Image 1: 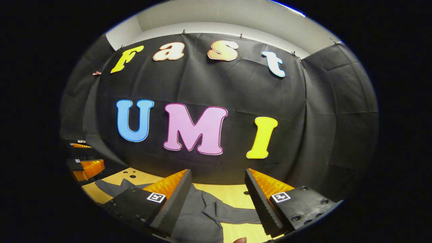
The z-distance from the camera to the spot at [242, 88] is 0.616 meters.
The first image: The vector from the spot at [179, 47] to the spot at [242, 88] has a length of 0.610 meters.
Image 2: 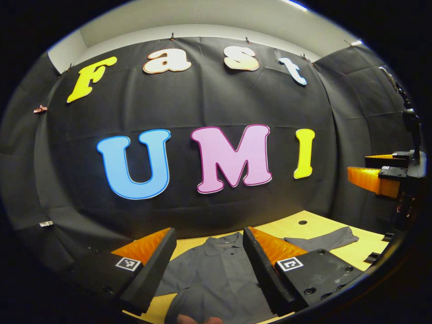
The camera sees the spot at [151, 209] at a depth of 0.576 meters.
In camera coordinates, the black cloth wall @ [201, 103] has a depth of 0.580 meters.
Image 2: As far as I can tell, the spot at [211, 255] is 0.520 meters from the camera.
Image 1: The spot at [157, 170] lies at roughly 0.620 meters from the camera.
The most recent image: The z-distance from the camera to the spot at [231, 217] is 0.667 meters.
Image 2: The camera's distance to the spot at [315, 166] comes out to 0.724 meters.
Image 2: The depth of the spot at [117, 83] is 0.460 meters.
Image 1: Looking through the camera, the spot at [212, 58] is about 0.601 meters away.
